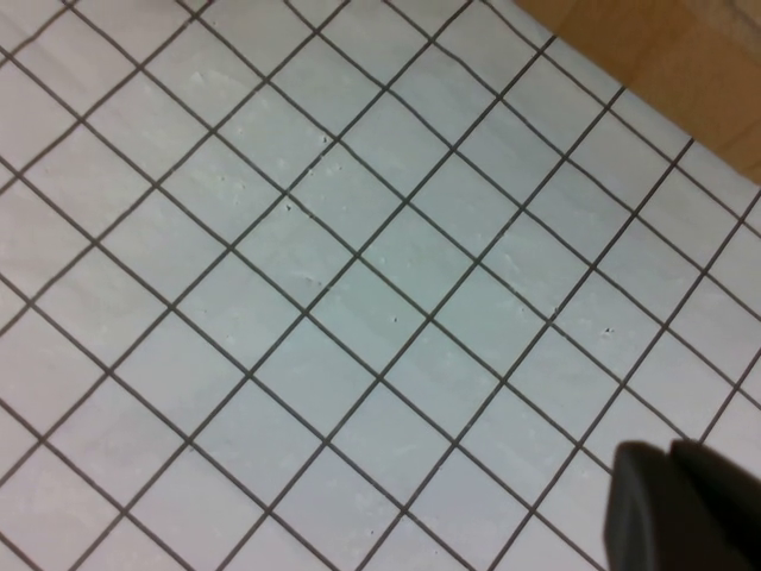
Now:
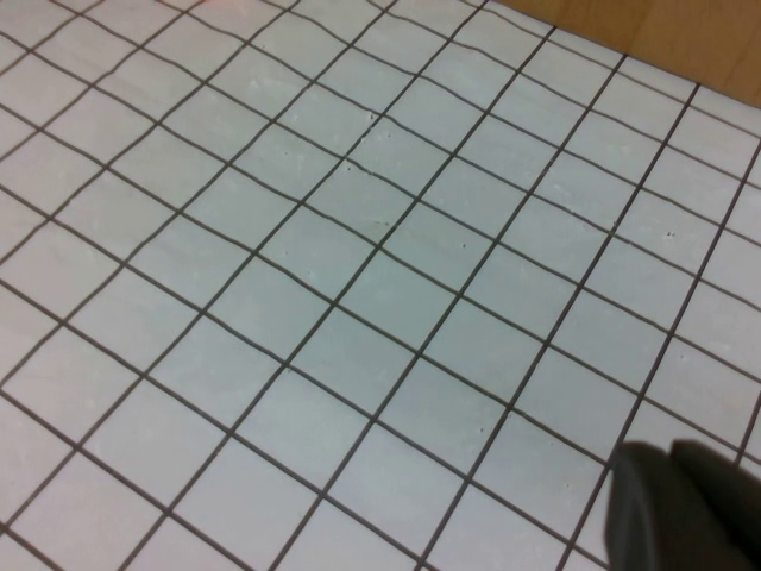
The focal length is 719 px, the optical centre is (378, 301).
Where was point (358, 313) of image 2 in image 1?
[272, 389]
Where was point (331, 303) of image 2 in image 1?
[245, 374]
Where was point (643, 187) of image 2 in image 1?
[597, 268]
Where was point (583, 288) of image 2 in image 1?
[505, 384]
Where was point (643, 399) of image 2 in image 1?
[534, 513]
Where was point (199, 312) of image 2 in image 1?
[105, 371]
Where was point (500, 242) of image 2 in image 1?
[433, 319]
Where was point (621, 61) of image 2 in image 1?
[617, 94]
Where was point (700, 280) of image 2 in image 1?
[625, 387]
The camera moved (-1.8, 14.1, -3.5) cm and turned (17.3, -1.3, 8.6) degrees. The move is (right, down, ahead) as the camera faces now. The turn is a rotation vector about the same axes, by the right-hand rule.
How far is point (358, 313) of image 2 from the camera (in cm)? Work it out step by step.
In image 1: (272, 389)
Lens distortion: small
Without the rotation = (272, 389) rotated by (-17.3, 1.3, -8.6) degrees = (313, 640)
Parallax in y = 640 - 313 = 327 px
Pixels from centre = 640 - 301 = 339 px
Depth = (focal length * move down - pixels from centre * move ahead) / parallax = (719 * 14.1 - 339 * (-3.5)) / 327 = (10137.9 - (-1186.5)) / 327 = 11324.4 / 327 = 34.6 cm
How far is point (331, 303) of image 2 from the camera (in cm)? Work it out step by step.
In image 1: (245, 374)
Lens distortion: small
Without the rotation = (245, 374) rotated by (-17.3, 1.3, -8.6) degrees = (282, 626)
Parallax in y = 626 - 303 = 323 px
Pixels from centre = 626 - 301 = 325 px
Depth = (focal length * move down - pixels from centre * move ahead) / parallax = (719 * 14.1 - 325 * (-3.5)) / 323 = (10137.9 - (-1137.5)) / 323 = 11275.4 / 323 = 34.9 cm
